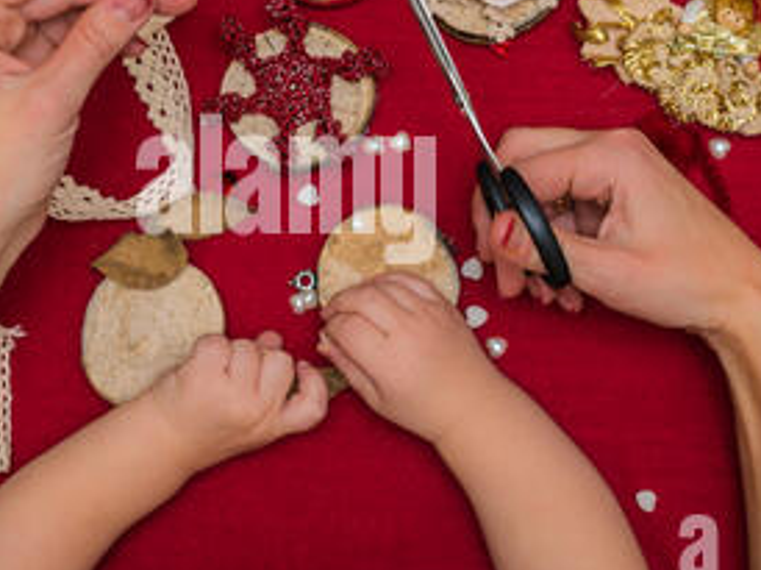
What's the depth of the round cardboard disc at (340, 101) in this frame, in m? Round it. Tell me briefly.
The camera is separated from the round cardboard disc at (340, 101) by 0.55 m.
What's the depth of the scissors at (490, 165) in this frame, in m? Round it. Tell me briefly.
The camera is separated from the scissors at (490, 165) by 0.51 m.
What's the depth of the gold ornament at (690, 51) in this frame, in m? Round it. Tell me briefly.
The camera is separated from the gold ornament at (690, 51) by 0.56 m.
What's the depth of the red glitter ornament at (290, 76) in this frame, in m? Round it. Tell me briefly.
The camera is separated from the red glitter ornament at (290, 76) by 0.55 m.
What's the depth of the surface at (56, 501) in this frame, in m? Round it. Tell me briefly.
The camera is separated from the surface at (56, 501) by 0.50 m.
What's the depth of the surface at (51, 518) in this frame, in m? Round it. Tell me briefly.
The camera is separated from the surface at (51, 518) by 0.50 m.
What distance is the surface at (156, 215) from the camera at, in m? Round it. Tell me briefly.
In this image, the depth of the surface at (156, 215) is roughly 0.55 m.
